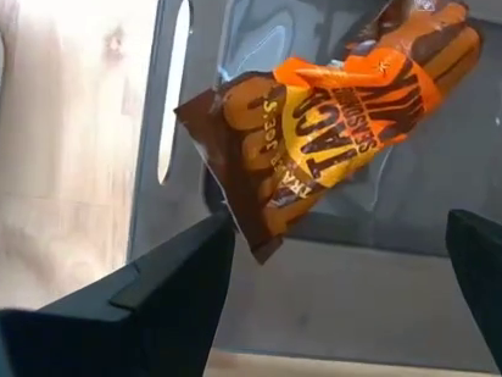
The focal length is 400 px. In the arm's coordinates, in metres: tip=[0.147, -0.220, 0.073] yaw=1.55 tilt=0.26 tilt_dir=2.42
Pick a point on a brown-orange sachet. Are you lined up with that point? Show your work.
Brown-orange sachet: at (332, 132)
Spot straight below the gripper: (308, 195)
Offset right in the picture: about 0.007 m
Offset up in the picture: about 0.024 m
Picture right, in the arm's axes = (cos(yaw), sin(yaw)) = (cos(1.55), sin(1.55)) = (0.021, 1.000)
Picture up, in the arm's axes = (-sin(yaw), cos(yaw)) = (-1.000, 0.021)
Move = offset right * picture right + offset up * picture up = 0.007 * (0.021, 1.000) + 0.024 * (-1.000, 0.021) = (-0.024, 0.008) m
Target = tip + move = (0.147, -0.220) + (-0.024, 0.008) = (0.123, -0.212) m
Distance to move = sqrt((-0.024)^2 + 0.008^2) = 0.025 m
Lined up (within 0.02 m)? 0.025 >= 0.02, so no
